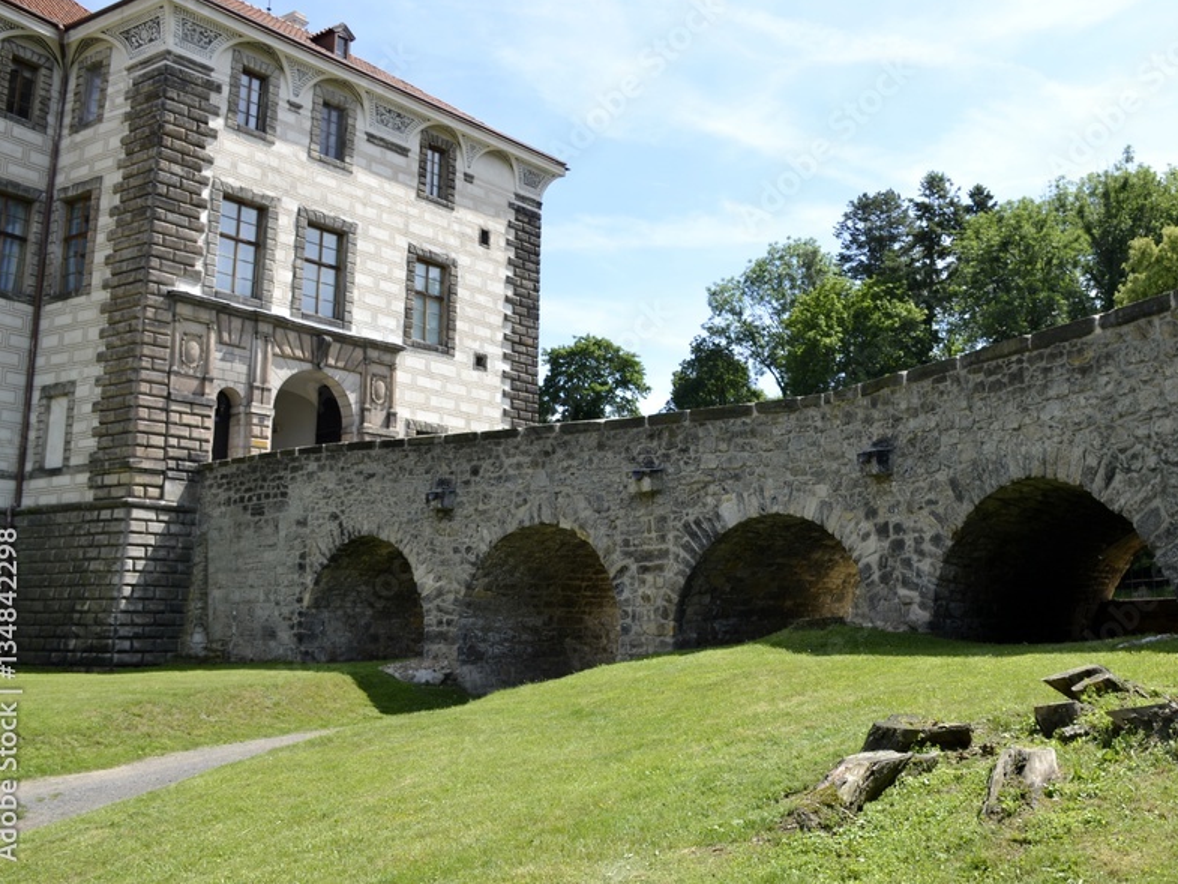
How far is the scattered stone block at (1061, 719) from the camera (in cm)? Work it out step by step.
Edges: (1037, 727), (1089, 728)
True size ≈ 28.2 cm
Apparent size = √((1089 - 1037)² + (728 - 727)²) = 52 px
Focal length ≈ 1200 px
Depth = focal length × true size / apparent size = 1200 × 28.2 / 52 = 650.8 cm
